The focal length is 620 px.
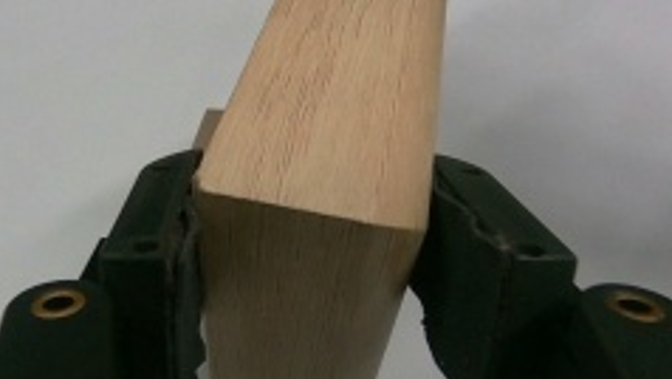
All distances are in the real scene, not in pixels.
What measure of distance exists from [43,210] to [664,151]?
256mm

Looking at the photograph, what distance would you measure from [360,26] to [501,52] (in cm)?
23.9

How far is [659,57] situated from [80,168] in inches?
11.23

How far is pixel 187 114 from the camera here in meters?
0.259

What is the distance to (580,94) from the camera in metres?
0.300

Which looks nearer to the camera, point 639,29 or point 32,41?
point 32,41

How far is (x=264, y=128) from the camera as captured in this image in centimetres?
7.9

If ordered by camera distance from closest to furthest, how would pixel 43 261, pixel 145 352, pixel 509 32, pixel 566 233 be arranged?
1. pixel 145 352
2. pixel 43 261
3. pixel 566 233
4. pixel 509 32

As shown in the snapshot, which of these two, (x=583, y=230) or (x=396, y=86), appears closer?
(x=396, y=86)

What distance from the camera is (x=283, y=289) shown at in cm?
8.1

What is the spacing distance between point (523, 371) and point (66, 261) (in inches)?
6.83

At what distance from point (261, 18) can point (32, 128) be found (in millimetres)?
131

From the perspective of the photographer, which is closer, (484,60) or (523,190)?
(523,190)

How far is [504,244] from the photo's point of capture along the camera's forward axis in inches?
2.69

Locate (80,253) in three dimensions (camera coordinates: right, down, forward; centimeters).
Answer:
(-8.9, 2.2, 20.5)

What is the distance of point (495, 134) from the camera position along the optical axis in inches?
10.79

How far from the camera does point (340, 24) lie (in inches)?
3.77

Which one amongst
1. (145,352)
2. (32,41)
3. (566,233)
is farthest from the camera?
(32,41)

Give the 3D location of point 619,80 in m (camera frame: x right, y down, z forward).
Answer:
(0.134, -0.052, 0.312)

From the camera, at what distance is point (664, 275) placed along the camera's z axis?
0.232 metres

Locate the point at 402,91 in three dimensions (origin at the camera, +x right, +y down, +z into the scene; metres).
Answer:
(0.009, -0.013, 0.086)

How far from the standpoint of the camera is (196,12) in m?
0.312
